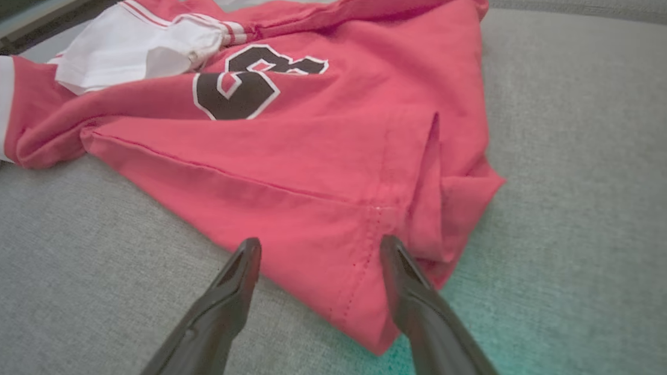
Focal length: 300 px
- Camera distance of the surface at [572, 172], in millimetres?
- Its depth is about 135 millimetres.
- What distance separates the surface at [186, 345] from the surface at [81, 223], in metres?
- Just about 0.136 metres.
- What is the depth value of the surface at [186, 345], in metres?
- Roughly 0.060 metres.
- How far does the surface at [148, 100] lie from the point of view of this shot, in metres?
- Roughly 0.175 metres.
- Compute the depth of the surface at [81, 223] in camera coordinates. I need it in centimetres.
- Its depth is about 14.7 centimetres.
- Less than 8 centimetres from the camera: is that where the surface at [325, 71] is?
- no
